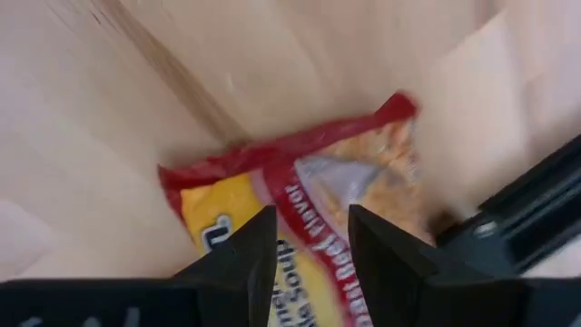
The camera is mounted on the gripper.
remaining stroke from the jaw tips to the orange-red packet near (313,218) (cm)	1
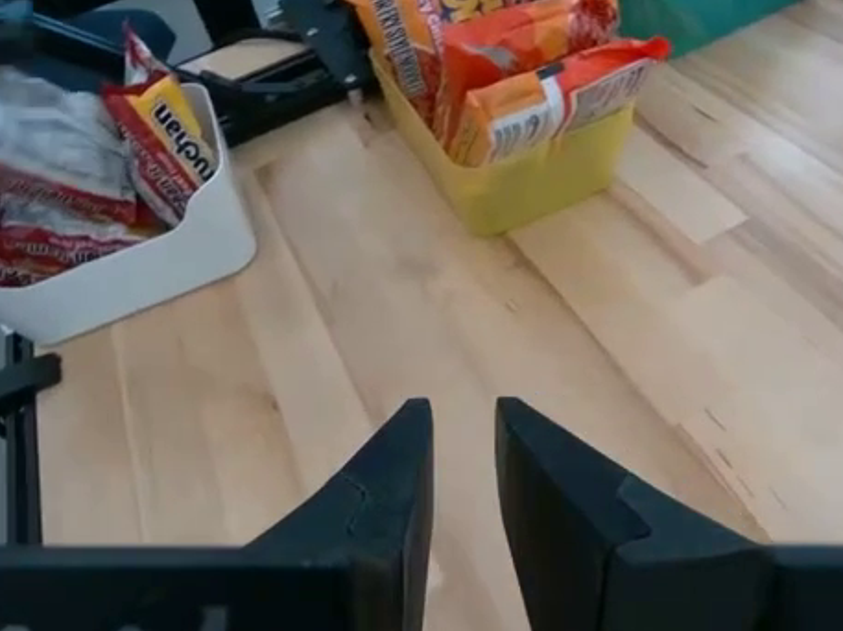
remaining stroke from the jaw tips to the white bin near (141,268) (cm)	29
